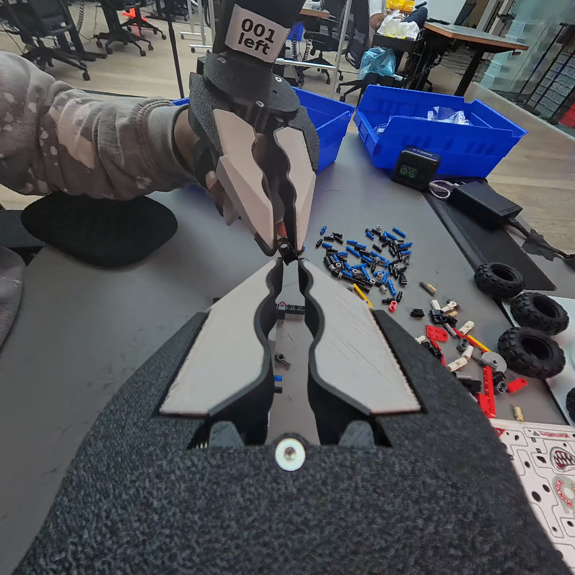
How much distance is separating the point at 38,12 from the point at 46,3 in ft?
0.600

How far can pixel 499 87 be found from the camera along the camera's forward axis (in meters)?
4.235

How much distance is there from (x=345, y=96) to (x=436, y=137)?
328.0 centimetres

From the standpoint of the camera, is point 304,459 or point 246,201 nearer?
point 304,459

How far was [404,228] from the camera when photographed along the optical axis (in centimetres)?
42.9

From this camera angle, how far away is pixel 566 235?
68.31 inches

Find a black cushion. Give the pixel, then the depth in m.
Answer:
(100, 228), 0.330 m

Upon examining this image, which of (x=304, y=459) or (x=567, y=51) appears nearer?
(x=304, y=459)

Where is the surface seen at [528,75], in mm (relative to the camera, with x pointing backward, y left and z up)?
(-3851, -3646, 3225)

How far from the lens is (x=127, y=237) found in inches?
12.83

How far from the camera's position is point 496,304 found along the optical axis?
0.338 meters

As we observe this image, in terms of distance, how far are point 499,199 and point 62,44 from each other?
4.546 metres

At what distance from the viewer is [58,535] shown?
0.150 feet

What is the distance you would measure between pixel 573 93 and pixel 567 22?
89.1 cm

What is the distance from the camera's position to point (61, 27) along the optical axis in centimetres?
263.0

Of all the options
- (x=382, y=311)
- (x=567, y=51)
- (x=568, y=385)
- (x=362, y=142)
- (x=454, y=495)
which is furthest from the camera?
(x=567, y=51)

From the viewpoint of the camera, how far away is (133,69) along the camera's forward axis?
3098 millimetres

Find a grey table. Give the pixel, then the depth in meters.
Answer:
(100, 329), 0.265 meters

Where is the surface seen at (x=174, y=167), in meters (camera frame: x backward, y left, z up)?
(-0.274, 0.117, 0.126)
